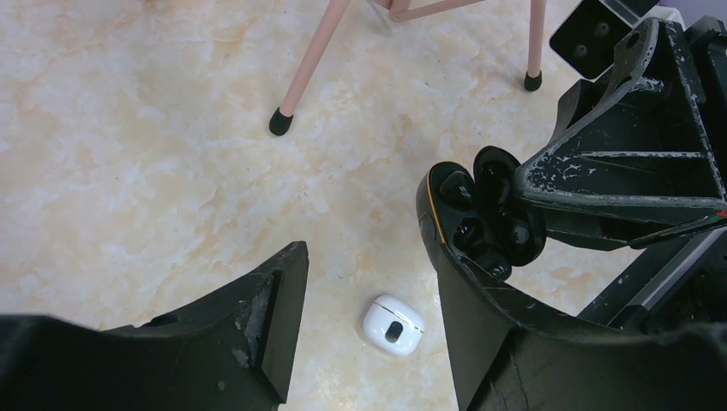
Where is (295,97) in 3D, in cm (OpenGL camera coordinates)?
(-6.9, 10.1, -34.3)

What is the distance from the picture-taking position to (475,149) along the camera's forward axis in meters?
0.420

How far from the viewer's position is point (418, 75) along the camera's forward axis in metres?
0.431

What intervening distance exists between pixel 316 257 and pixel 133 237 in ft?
0.541

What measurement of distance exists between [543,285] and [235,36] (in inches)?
16.81

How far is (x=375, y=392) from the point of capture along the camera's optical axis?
0.335 m

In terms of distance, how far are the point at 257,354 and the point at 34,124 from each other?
0.394 metres

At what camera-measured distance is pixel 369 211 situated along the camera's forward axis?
37.8 centimetres

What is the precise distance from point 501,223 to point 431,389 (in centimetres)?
25.3

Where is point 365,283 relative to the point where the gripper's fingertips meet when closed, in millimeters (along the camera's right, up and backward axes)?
(-4, -56, -209)

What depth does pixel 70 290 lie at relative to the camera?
0.310 m

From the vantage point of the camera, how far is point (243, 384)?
0.077 metres

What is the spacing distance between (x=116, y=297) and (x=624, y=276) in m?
0.519

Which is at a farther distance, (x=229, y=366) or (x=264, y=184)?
(x=264, y=184)

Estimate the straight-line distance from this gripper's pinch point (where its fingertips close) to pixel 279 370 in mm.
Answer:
57

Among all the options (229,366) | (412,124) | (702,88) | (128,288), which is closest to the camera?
(229,366)

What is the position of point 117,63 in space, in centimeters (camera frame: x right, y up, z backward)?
(-25.3, 14.2, -36.7)

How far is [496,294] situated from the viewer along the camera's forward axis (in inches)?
3.70

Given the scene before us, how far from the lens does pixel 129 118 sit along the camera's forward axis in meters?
0.356

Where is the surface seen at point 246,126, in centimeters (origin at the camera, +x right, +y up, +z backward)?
(-12.5, 8.1, -37.6)

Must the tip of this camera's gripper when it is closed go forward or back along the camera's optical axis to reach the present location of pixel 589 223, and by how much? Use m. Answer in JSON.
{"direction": "forward", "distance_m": 0.029}

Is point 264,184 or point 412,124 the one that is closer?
point 264,184

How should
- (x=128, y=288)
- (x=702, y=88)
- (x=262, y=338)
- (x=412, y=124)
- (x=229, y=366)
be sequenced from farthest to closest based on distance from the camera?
(x=412, y=124)
(x=128, y=288)
(x=702, y=88)
(x=262, y=338)
(x=229, y=366)

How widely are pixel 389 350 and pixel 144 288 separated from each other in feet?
0.729

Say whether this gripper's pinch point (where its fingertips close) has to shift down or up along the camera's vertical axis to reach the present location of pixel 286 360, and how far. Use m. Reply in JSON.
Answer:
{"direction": "down", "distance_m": 0.029}

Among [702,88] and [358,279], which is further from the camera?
[358,279]

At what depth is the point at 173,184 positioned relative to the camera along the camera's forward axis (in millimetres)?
348
